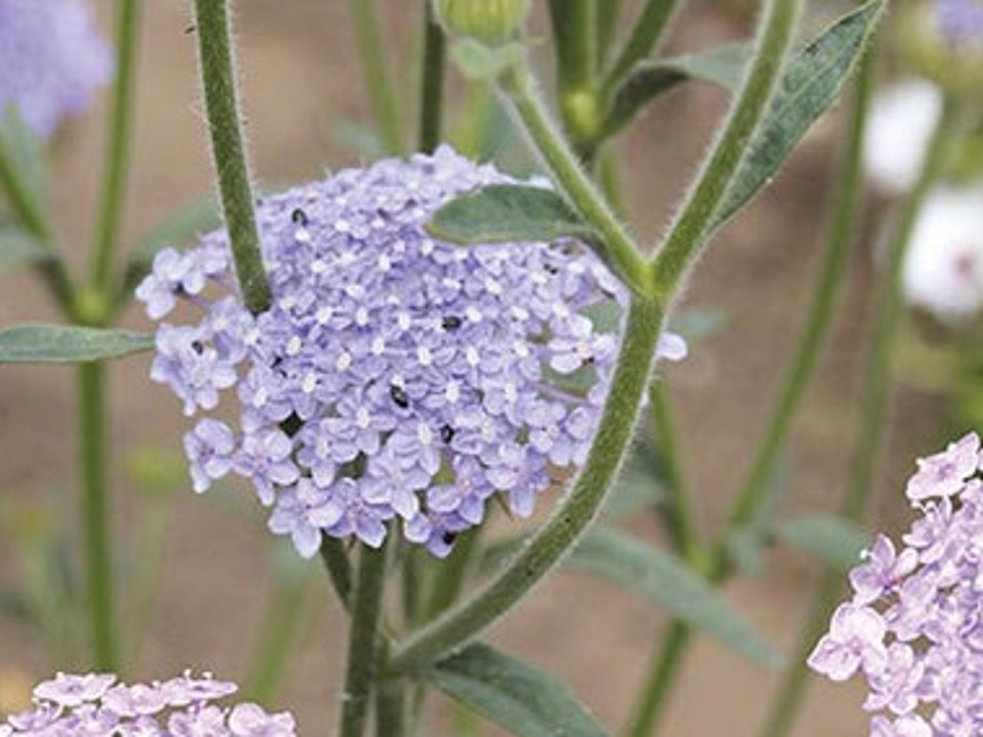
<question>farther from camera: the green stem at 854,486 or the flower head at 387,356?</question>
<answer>green stem</answer>
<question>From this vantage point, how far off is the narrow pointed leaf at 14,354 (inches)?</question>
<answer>16.5</answer>
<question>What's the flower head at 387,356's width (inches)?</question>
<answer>1.9</answer>
